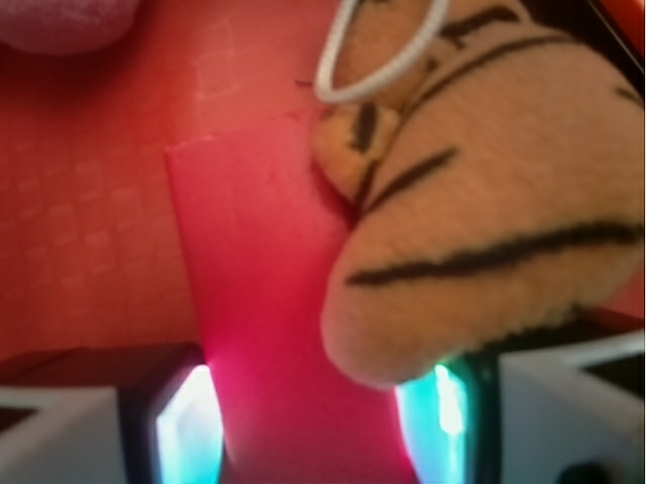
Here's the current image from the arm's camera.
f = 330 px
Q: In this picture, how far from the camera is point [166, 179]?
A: Close to 7.1 cm.
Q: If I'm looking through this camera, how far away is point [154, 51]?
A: 7.2 cm or so.
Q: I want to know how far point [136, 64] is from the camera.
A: 7.3 cm or so.
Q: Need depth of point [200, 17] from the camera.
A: I'd estimate 7.2 cm.
